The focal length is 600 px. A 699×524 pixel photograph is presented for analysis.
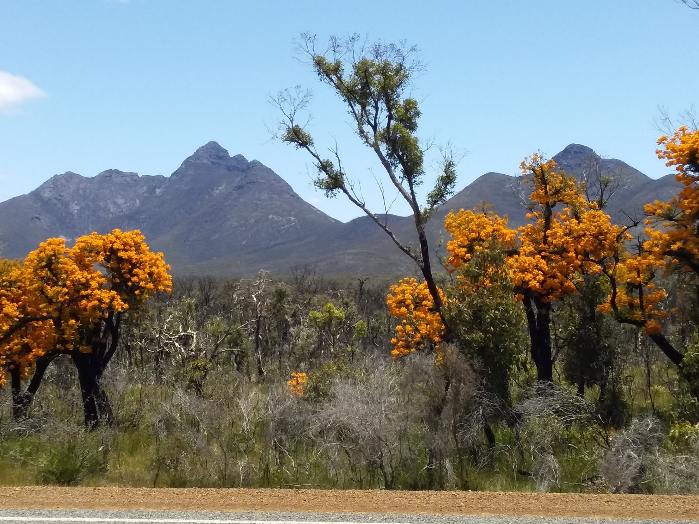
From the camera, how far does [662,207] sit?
16219 millimetres

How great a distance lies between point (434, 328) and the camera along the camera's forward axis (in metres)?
19.5

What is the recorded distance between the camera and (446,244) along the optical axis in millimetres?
18078

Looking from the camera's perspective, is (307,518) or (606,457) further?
(606,457)

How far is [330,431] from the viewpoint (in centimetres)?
1448

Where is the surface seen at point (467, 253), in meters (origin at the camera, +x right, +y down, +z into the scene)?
(3.44, -0.24, 17.50)

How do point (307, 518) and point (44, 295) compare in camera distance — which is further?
point (44, 295)

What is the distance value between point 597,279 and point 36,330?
16619 millimetres

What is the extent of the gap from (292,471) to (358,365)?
9.62 m

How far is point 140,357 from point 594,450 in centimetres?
3140

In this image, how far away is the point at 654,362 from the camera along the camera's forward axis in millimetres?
24844

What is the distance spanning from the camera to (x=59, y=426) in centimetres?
1477

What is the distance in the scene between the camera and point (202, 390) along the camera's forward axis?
2112 centimetres

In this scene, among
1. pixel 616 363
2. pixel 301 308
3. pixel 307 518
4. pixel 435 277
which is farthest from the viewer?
pixel 301 308

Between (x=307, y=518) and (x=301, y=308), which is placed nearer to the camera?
(x=307, y=518)

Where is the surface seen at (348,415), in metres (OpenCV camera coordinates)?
(-0.02, 3.44, 13.52)

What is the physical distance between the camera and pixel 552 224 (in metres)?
18.5

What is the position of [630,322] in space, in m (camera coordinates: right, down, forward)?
(7.86, 1.68, 16.84)

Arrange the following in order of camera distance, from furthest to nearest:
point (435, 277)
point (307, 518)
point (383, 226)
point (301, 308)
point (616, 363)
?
1. point (301, 308)
2. point (435, 277)
3. point (616, 363)
4. point (383, 226)
5. point (307, 518)

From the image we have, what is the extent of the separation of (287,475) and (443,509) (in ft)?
17.4

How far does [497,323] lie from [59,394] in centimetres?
1624

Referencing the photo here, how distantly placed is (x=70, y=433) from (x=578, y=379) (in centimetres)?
1459

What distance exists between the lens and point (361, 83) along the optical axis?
1586cm
